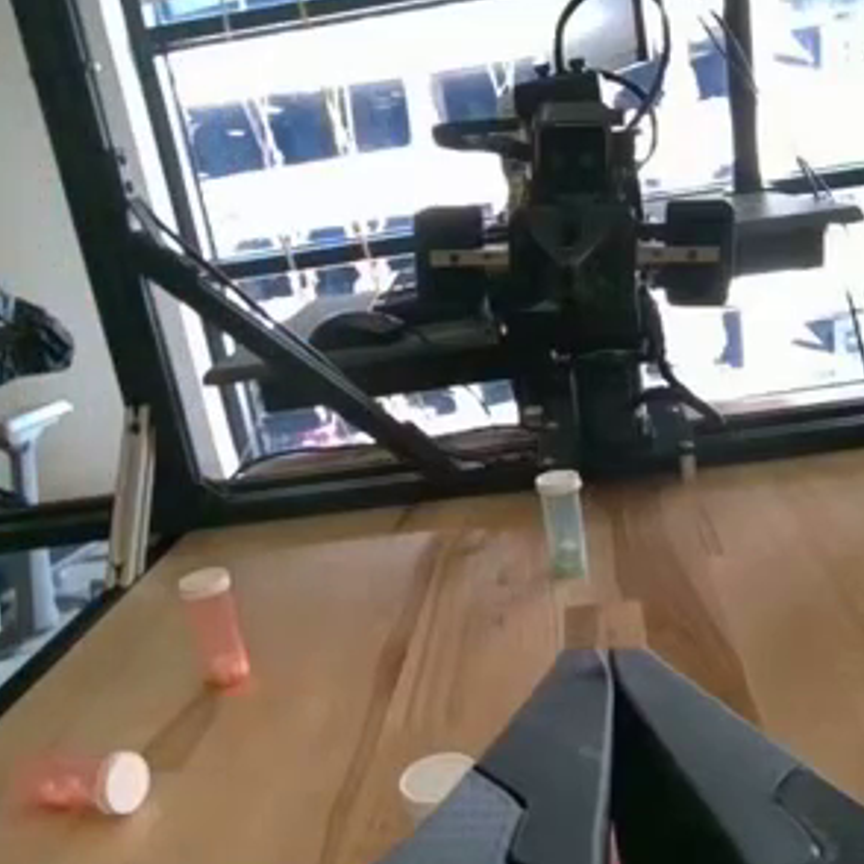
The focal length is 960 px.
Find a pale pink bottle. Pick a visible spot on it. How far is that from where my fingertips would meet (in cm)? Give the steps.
Where the fingertips would meet: pixel (621, 685), depth ≈ 10.9 cm
Pale pink bottle: pixel (204, 589), depth ≈ 50.1 cm
Ahead = object depth - fingertip depth = 50.1 - 10.9 = 39.2 cm
Right of the fingertips ≈ -18.2 cm
Down from the fingertips ≈ 1.7 cm
Distance = sqrt(ahead^2 + right^2 + down^2) = sqrt(39.2^2 + (-18.2)^2 + 1.7^2) = 43.3 cm
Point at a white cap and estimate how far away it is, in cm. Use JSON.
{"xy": [119, 797], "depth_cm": 41.6}
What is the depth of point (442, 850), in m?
0.062
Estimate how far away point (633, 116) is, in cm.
63.8
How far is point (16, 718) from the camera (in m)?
0.517
